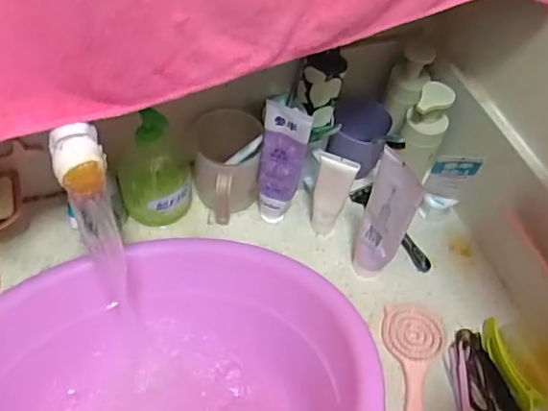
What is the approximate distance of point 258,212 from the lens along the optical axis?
2.331ft

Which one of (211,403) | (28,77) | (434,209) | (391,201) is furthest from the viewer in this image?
(434,209)

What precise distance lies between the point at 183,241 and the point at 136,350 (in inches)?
5.45

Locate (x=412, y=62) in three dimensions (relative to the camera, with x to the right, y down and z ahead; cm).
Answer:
(17.4, -17.9, 68.9)

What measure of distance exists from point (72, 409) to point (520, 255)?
0.547 meters

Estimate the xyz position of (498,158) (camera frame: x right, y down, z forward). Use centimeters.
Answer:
(28.3, -5.9, 69.0)

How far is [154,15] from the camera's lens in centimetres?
39.1

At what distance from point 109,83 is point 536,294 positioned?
52.1 cm

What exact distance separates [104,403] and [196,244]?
20.3 centimetres

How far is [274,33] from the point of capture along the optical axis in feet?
1.459

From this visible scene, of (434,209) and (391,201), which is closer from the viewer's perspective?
(391,201)

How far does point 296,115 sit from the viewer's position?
1.873 feet

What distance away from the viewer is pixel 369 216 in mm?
616

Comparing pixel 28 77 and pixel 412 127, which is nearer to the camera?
pixel 28 77

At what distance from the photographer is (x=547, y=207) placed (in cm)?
58.9

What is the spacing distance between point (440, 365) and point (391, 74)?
367 millimetres

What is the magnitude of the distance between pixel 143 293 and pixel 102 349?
0.078 meters

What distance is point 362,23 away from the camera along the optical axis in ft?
1.549

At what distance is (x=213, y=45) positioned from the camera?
0.435 meters

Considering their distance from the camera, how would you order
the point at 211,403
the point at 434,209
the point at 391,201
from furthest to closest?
the point at 434,209 → the point at 211,403 → the point at 391,201

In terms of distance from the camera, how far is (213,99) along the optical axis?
0.659 meters

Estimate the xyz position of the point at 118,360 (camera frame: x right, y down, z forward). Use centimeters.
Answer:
(-18.0, 17.9, 63.5)
